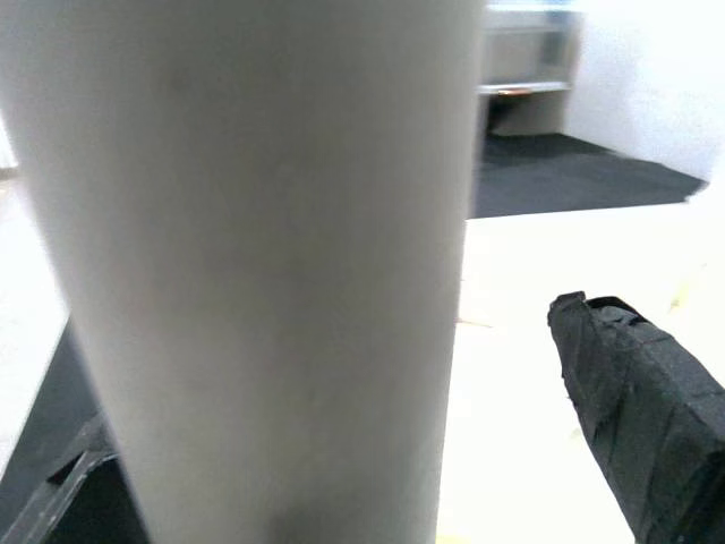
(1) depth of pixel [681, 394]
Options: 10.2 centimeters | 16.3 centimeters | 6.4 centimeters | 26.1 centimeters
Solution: 6.4 centimeters
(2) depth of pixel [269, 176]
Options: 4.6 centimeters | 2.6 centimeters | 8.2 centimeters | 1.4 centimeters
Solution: 4.6 centimeters
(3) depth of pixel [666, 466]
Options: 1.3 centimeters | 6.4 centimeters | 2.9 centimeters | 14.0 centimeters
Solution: 6.4 centimeters
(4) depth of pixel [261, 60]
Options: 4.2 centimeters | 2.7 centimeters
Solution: 4.2 centimeters
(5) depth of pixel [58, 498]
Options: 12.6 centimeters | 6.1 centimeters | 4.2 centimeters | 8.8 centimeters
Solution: 6.1 centimeters
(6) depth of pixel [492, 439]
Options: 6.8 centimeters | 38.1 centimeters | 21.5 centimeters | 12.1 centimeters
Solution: 21.5 centimeters
